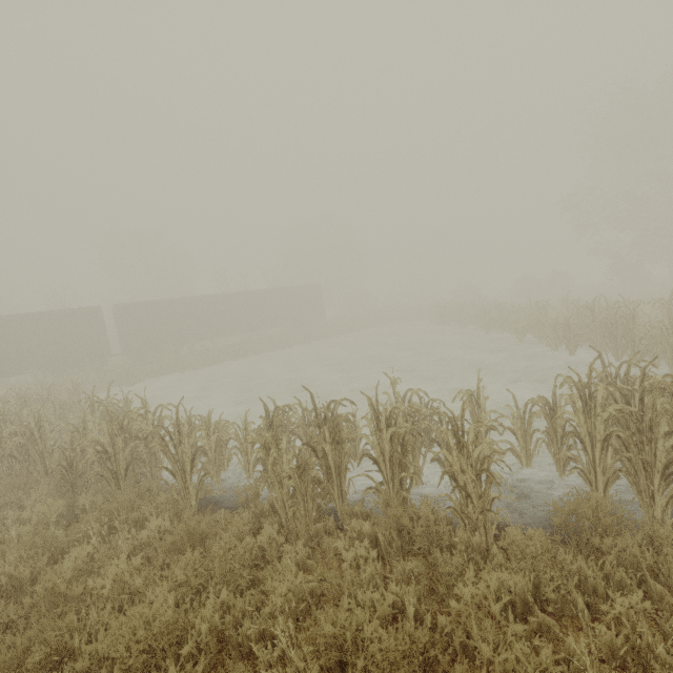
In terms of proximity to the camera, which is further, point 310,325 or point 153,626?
point 310,325

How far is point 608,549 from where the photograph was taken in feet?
11.1

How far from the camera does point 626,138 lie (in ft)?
87.3

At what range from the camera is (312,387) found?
1589 cm

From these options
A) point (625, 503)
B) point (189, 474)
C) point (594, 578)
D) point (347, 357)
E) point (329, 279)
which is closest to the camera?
point (594, 578)

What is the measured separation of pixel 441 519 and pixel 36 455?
8585 millimetres

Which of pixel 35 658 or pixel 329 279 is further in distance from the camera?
pixel 329 279

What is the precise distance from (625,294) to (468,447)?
30.2 metres

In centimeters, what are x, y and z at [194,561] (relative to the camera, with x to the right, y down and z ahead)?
(-172, 271, 406)

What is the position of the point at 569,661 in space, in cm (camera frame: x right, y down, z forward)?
(184, 257, 266)

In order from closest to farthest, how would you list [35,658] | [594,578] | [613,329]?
[35,658] < [594,578] < [613,329]

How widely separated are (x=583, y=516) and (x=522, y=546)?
2.48 feet

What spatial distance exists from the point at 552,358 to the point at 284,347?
20.9 meters

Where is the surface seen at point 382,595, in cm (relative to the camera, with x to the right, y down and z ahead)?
(48, 274, 355)

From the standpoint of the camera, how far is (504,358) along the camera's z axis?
14516 mm

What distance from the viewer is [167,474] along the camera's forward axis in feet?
25.7

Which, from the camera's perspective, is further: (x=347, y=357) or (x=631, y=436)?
(x=347, y=357)

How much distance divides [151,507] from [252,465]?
1.91 metres

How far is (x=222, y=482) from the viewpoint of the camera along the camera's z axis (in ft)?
23.1

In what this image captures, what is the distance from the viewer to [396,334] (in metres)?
28.8

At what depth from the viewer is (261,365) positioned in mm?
24906

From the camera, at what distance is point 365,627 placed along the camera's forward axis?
2.75 m
